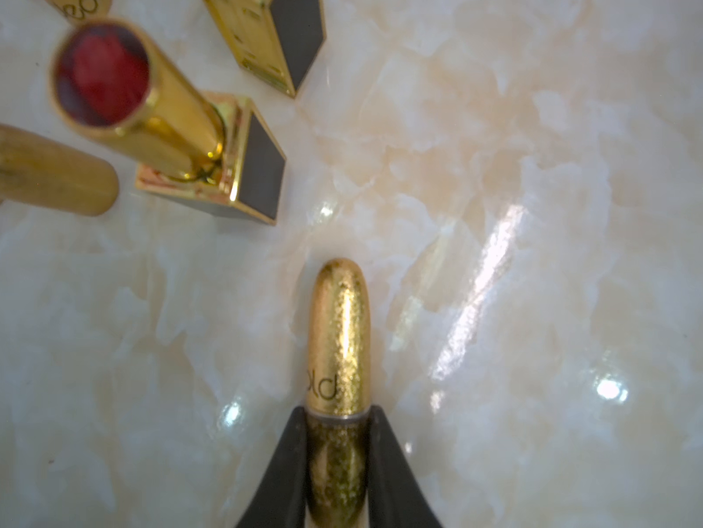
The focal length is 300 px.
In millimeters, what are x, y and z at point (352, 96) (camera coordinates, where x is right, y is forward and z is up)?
(0, 99, 53)

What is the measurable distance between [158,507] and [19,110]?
0.450 feet

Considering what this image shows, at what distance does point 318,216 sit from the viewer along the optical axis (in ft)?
0.327

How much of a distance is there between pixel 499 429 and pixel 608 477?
0.127 ft

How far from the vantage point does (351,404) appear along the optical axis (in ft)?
0.272

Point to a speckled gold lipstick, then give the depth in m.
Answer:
[342, 338], 0.084 m

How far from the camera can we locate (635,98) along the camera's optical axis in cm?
10.2

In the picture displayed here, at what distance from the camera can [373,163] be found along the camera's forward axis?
10.0 cm

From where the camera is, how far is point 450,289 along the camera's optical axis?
10.1 cm

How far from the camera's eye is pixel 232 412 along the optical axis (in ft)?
0.327

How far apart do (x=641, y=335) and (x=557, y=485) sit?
0.178ft

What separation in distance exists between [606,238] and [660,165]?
29 millimetres

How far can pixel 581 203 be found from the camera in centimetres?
10.2

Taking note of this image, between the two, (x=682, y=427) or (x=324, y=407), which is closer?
(x=324, y=407)

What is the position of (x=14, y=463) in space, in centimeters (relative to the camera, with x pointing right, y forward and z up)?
(-11.6, 9.8, -6.4)

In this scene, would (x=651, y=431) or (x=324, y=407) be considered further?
(x=651, y=431)

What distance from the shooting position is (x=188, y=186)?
2.54 inches
